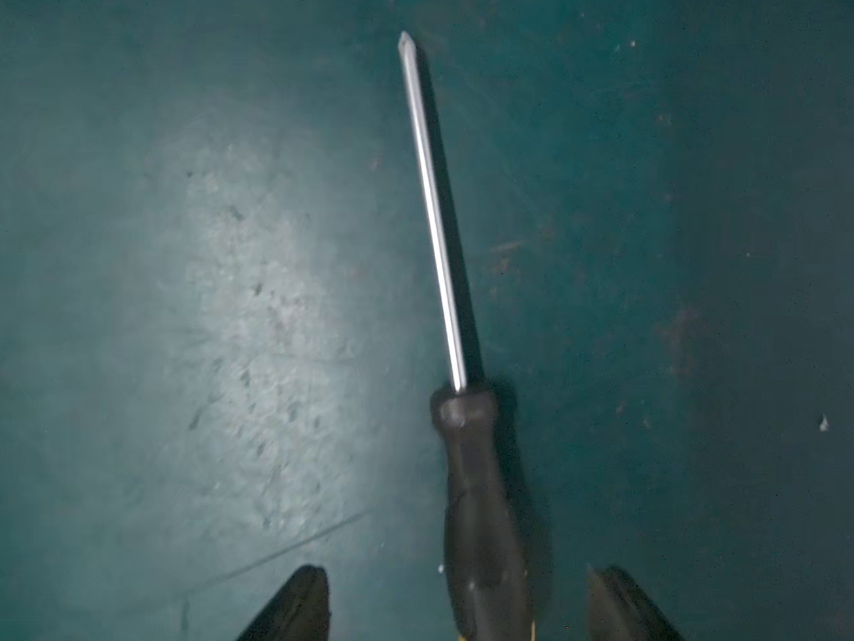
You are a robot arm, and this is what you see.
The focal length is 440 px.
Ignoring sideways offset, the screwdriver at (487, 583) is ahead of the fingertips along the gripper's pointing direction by 3.2 cm.
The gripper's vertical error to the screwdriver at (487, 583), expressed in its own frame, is 3.6 cm down.
